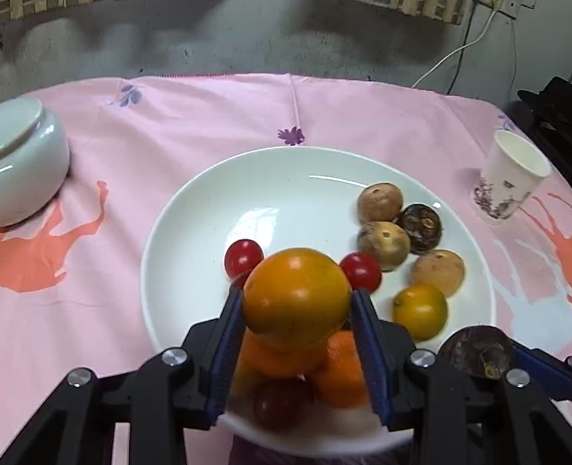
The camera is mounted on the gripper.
**Question:** Estimate, in the real 3D scene, the distance from the paper cup seen at (510, 176) to the orange fruit seen at (297, 296). [inches] Answer in a sentence.
**Answer:** The vector from the paper cup seen at (510, 176) to the orange fruit seen at (297, 296) has a length of 10.7 inches.

**Question:** I want to know how far the surface at (331, 446) is from the camera. [inches] Answer in a sentence.
**Answer:** From the viewpoint of this photo, the surface at (331, 446) is 5.6 inches away.

**Question:** The orange fruit seen at (297, 296) — depth in inches? Answer in a sentence.
**Answer:** In this image, the depth of the orange fruit seen at (297, 296) is roughly 4.0 inches.

**Question:** Is the white plate seen at (297, 176) out past 20 inches from the camera? (yes/no)
**Answer:** No.

